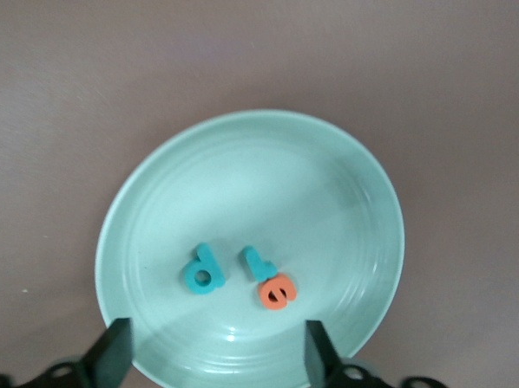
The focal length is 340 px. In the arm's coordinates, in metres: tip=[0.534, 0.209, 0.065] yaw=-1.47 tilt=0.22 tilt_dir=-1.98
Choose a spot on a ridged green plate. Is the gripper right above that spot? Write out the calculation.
Ridged green plate: pixel (328, 174)
Spot straight below the gripper: (208, 280)
Offset right in the image ≈ 0.083 m
Offset up in the image ≈ 0.067 m
Image right, in the arm's axes = (cos(yaw), sin(yaw)) = (cos(-1.47), sin(-1.47)) = (0.101, -0.995)
Image up, in the arm's axes = (-sin(yaw), cos(yaw)) = (0.995, 0.101)
Move = offset right × image right + offset up × image up = 0.083 × (0.101, -0.995) + 0.067 × (0.995, 0.101) = (0.075, -0.076) m
New position = tip + move = (0.534, 0.209) + (0.075, -0.076) = (0.609, 0.133) m
Length of the move = √(0.075² + (-0.076)²) = 0.107 m
Lined up (within 0.02 m)? 0.107 ≥ 0.02, so no
